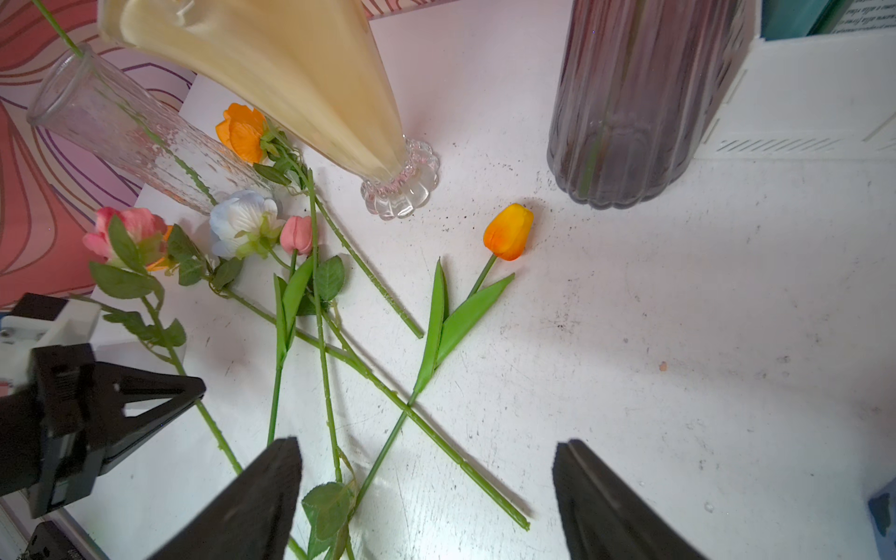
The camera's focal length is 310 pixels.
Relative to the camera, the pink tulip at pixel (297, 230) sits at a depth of 352mm.
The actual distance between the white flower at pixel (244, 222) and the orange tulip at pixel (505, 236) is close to 288mm.
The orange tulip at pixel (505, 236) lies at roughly 261mm from the camera.
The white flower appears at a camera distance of 352mm.
